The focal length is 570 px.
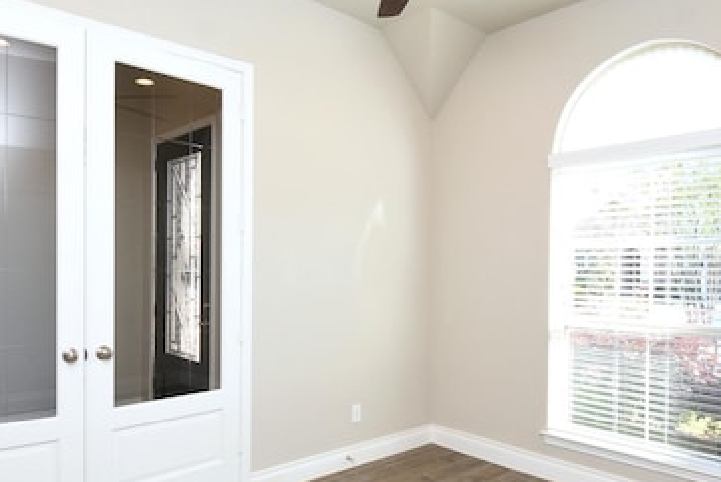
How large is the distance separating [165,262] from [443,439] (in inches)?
101

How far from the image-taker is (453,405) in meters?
4.46

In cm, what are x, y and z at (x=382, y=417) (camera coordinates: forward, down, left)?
(430, 135, -18)

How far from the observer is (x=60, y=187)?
9.83ft

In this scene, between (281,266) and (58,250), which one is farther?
(281,266)

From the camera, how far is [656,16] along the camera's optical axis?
11.2 ft

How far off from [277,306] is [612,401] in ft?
7.49

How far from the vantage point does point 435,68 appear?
4379 mm

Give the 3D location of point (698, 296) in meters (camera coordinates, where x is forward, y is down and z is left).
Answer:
(3.18, 0.33, -1.97)

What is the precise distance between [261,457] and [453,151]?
2.68m

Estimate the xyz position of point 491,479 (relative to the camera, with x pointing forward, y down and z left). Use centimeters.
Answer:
(379, 164, -91)

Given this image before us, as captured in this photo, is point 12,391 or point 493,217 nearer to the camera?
point 12,391

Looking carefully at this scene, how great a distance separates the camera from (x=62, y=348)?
2.97 m

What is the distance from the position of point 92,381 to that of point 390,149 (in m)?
2.58

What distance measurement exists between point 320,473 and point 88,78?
276 cm

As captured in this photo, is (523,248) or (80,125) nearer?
(80,125)

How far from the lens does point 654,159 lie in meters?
3.40

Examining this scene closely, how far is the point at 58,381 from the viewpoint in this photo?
9.65ft

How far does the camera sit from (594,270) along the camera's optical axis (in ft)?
12.2

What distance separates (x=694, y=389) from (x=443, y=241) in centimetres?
212

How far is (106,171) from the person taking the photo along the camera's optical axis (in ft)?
10.2
